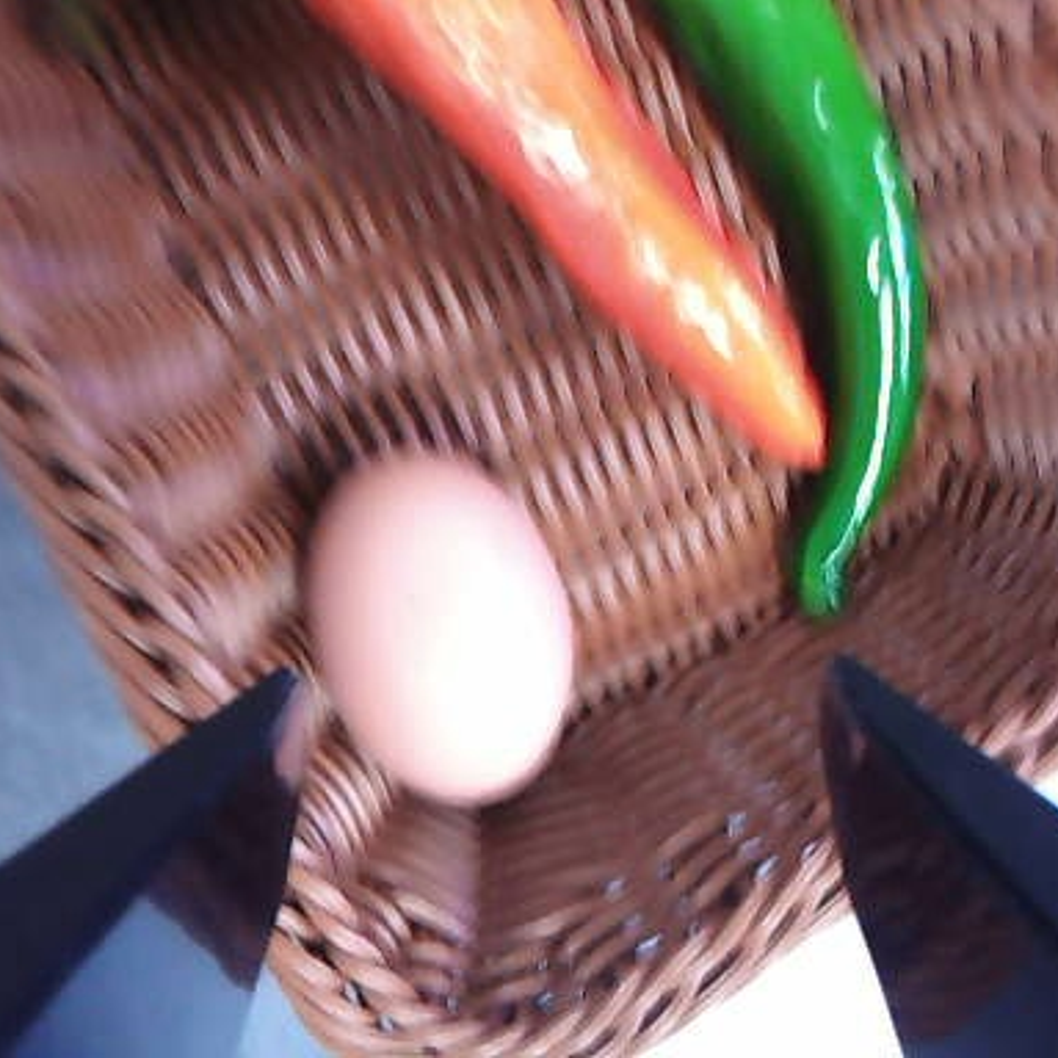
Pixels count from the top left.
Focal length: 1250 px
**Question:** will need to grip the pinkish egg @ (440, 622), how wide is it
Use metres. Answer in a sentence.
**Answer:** The real-world width of the pinkish egg @ (440, 622) is close to 0.044 metres.

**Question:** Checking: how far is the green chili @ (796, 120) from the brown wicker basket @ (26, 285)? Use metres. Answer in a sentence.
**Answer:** The actual distance between the green chili @ (796, 120) and the brown wicker basket @ (26, 285) is close to 0.138 metres.

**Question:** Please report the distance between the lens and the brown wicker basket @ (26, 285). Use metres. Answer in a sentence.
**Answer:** Seen from the camera, the brown wicker basket @ (26, 285) lies at a depth of 0.189 metres.

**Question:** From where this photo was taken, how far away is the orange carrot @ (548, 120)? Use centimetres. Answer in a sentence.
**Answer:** The orange carrot @ (548, 120) sits 22.9 centimetres from the camera.

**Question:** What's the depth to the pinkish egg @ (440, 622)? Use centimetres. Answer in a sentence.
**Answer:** Relative to the camera, the pinkish egg @ (440, 622) sits at a depth of 21.0 centimetres.

